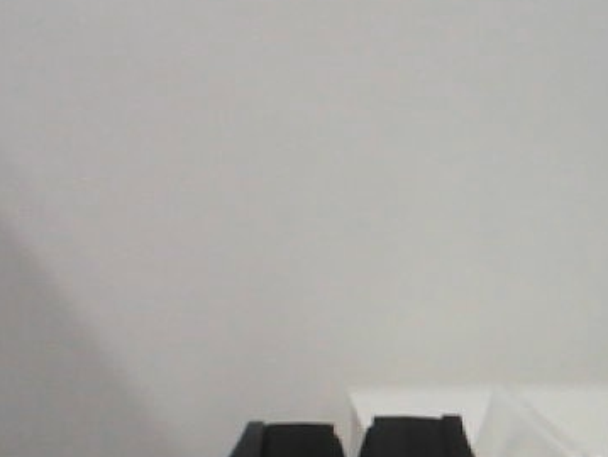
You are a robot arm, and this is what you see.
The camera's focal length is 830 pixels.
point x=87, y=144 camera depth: 80 cm
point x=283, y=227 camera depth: 82 cm
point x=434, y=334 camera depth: 84 cm
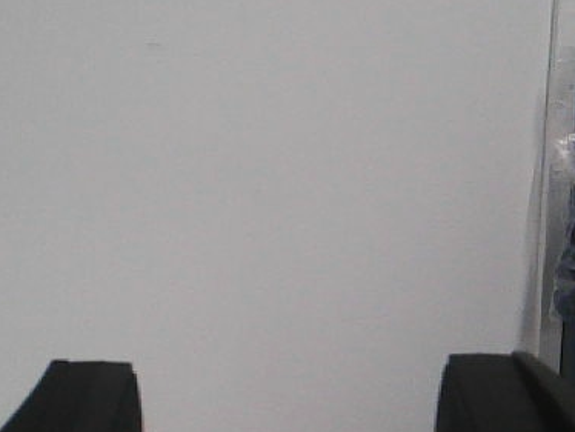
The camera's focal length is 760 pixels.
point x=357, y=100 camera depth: 77 cm
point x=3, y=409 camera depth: 80 cm
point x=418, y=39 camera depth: 76 cm
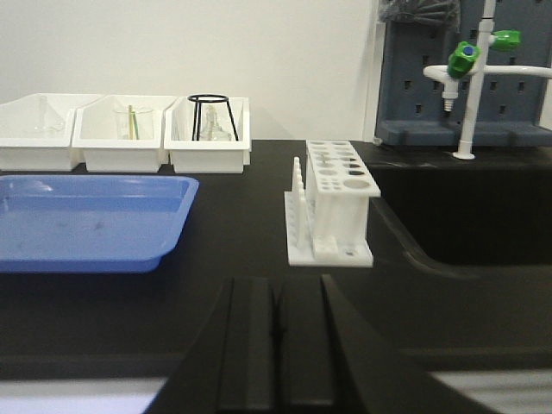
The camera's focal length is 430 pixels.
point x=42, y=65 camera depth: 99 cm
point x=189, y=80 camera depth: 101 cm
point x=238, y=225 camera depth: 60 cm
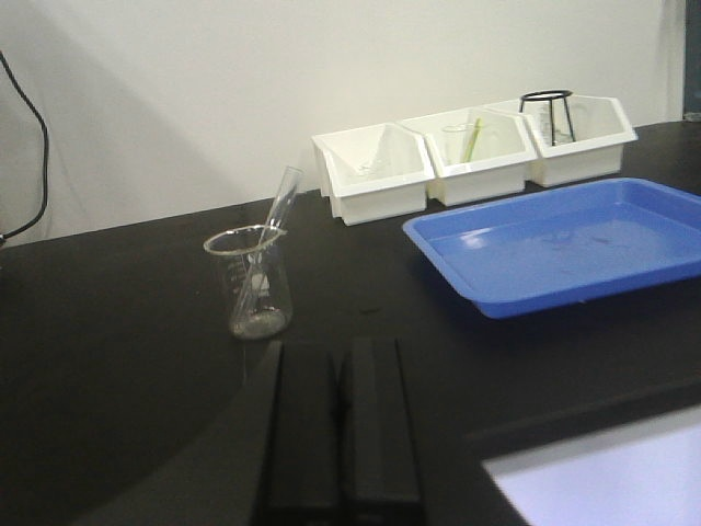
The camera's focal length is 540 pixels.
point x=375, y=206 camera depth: 82 cm
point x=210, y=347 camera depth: 54 cm
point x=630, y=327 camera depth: 47 cm
